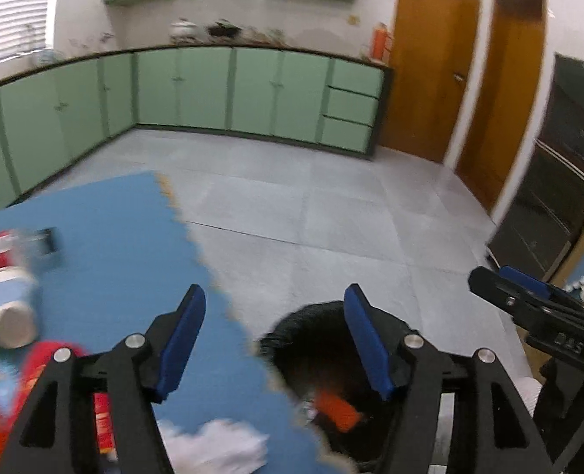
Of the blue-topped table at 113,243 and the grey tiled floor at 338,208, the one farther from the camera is the grey tiled floor.
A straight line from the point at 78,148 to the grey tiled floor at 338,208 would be 182 cm long.
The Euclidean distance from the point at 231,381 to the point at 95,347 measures 12 cm.
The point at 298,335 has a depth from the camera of 47 cm.
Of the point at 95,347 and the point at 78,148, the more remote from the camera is the point at 78,148.
